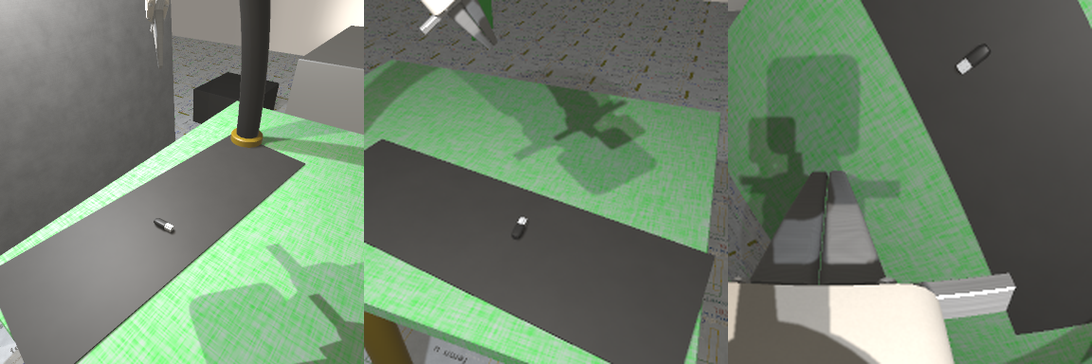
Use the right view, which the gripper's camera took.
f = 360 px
Which is the more faraway one, point (925,123) or the plug at (974,58)?
point (925,123)
Which is the more faraway one, point (896,7) or point (918,198)?
point (918,198)
Which is the more faraway one, point (1002,85) or point (966,353)?
point (966,353)
